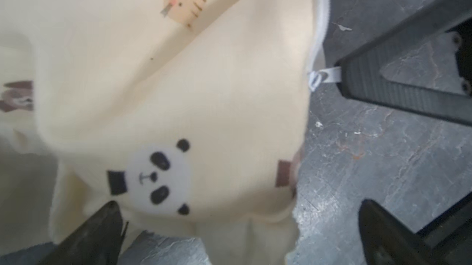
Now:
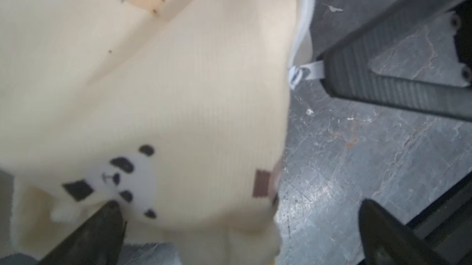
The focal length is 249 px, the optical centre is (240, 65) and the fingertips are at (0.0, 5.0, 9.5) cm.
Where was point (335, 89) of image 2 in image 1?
[350, 91]
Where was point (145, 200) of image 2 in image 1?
[177, 191]
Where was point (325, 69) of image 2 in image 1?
[342, 73]
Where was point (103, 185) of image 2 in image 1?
[138, 181]
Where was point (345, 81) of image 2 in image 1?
[359, 85]
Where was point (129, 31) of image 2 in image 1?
[167, 42]
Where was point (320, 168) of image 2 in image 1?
[328, 179]
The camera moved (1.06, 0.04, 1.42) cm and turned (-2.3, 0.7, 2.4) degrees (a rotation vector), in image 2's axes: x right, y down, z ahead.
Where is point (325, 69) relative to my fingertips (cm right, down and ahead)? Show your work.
Same point in image 1: (342, 73)
Lens distortion: small
Corrected for the turn = (342, 73) rotated by (2.3, -0.7, -2.4) degrees = (338, 59)
Parallax in x = 338 - 325 = 13 px
Pixels from centre = 338 - 240 = 98 px
Depth = (focal length · move right - pixels from centre · move ahead) / parallax = (249 · 1.06 - 98 · 1.42) / 13 = (263.94 - 139.16) / 13 = 124.78 / 13 = 9.6 cm
Right of the camera = (x - centre x) · depth / focal length = (325 - 240) · 9.6 / 249 = 3.3 cm
Down from the camera = (y - centre y) · depth / focal length = (69 - 65) · 9.6 / 249 = 0.2 cm
Offset = (right, down, depth) - fingertips = (3.3, 0.2, 9.6) - (0.0, 5.0, 9.5) = (3.3, -4.8, 0.1) cm
Between the fingers? no
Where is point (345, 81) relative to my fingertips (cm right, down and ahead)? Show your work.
Same point in image 1: (359, 85)
Lens distortion: small
Corrected for the turn = (359, 85) rotated by (2.3, -0.7, -2.4) degrees = (356, 70)
Parallax in x = 356 - 345 = 11 px
Pixels from centre = 356 - 240 = 116 px
Depth = (focal length · move right - pixels from centre · move ahead) / parallax = (249 · 1.06 - 116 · 1.42) / 11 = (263.94 - 164.72) / 11 = 99.22 / 11 = 9.0 cm
Right of the camera = (x - centre x) · depth / focal length = (345 - 240) · 9.0 / 249 = 3.8 cm
Down from the camera = (y - centre y) · depth / focal length = (81 - 65) · 9.0 / 249 = 0.6 cm
Offset = (right, down, depth) - fingertips = (3.8, 0.6, 9.0) - (0.0, 5.0, 9.5) = (3.8, -4.4, -0.5) cm
Between the fingers? no
